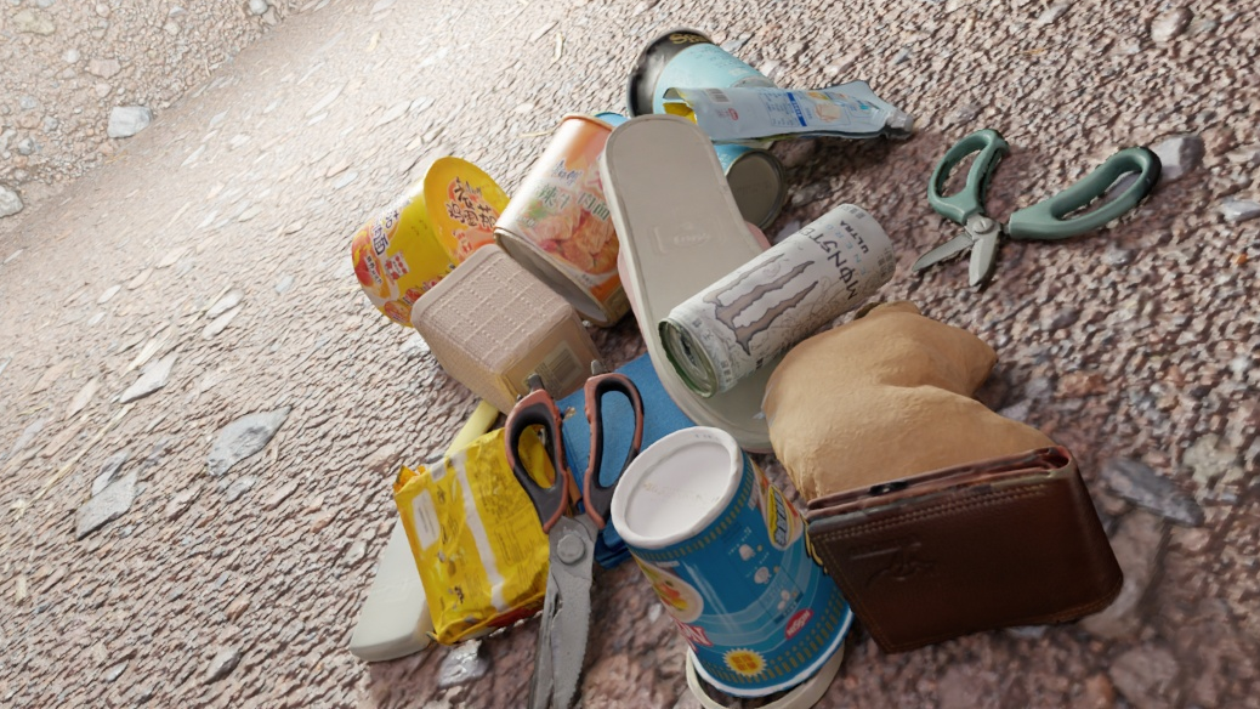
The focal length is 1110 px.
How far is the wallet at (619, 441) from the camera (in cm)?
72.1
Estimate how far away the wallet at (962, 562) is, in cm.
50.6
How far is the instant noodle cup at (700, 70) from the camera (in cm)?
99.3
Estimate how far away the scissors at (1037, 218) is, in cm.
74.5
